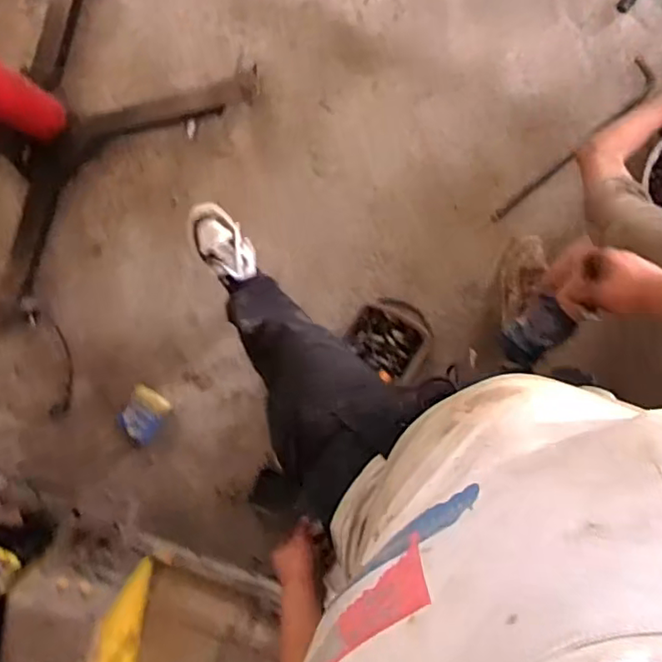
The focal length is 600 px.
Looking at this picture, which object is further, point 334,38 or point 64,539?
point 334,38

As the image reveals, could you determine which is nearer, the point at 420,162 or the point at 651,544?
the point at 651,544

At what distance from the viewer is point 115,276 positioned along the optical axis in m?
1.449

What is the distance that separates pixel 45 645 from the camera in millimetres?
1082

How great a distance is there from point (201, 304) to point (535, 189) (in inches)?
33.77

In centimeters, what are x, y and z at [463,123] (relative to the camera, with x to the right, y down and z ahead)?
(31.4, -48.9, 142.0)

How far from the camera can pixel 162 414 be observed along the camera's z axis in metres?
1.424

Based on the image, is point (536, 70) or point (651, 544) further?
point (536, 70)

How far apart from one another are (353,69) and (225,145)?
13.62 inches

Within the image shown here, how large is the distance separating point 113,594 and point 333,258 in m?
0.846

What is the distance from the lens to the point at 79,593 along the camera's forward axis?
1107 mm

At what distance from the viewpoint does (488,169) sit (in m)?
1.428

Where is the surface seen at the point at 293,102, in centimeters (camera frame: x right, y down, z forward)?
(-8.8, -53.0, 140.0)

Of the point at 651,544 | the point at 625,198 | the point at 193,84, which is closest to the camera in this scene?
the point at 651,544

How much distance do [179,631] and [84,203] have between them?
100.8 centimetres

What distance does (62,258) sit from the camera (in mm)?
1407

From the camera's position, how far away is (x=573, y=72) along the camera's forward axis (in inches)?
56.41

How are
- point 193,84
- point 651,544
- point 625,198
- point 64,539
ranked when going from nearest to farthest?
point 651,544
point 625,198
point 64,539
point 193,84

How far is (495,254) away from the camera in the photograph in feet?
4.762

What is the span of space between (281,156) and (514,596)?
129.1 cm

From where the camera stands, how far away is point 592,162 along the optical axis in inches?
42.09

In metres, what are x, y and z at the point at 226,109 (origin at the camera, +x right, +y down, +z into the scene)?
(-0.244, -0.515, 1.402)

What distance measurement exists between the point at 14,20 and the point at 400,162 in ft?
3.164
